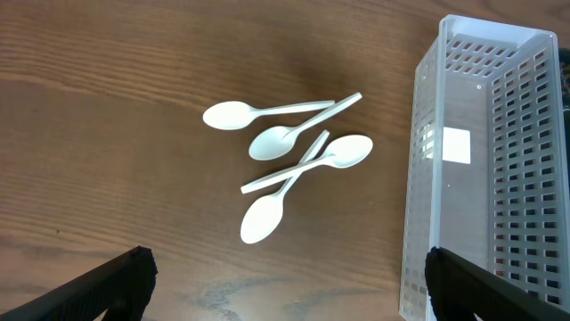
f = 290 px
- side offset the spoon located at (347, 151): 8 cm right
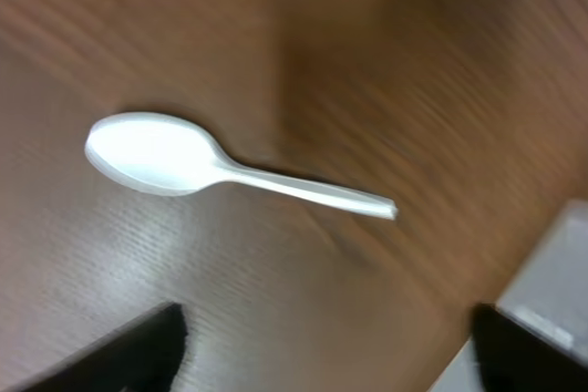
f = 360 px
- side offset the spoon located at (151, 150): 9 cm left
